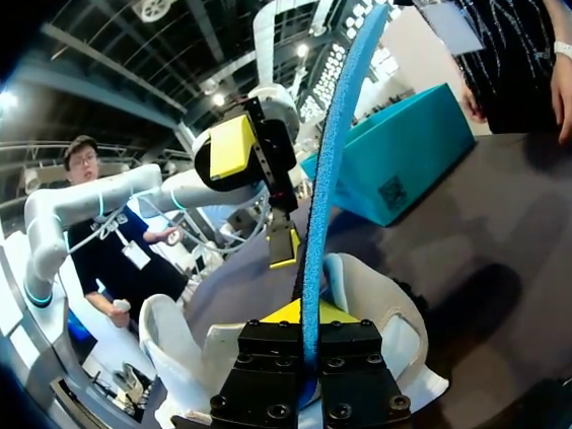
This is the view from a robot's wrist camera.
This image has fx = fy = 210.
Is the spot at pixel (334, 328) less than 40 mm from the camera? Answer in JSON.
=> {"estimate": false}
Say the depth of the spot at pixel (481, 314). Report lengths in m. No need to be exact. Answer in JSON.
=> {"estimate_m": 0.10}
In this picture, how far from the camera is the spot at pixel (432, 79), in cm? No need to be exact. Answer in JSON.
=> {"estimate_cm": 379}
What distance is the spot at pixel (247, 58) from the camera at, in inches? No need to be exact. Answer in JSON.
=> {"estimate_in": 211}
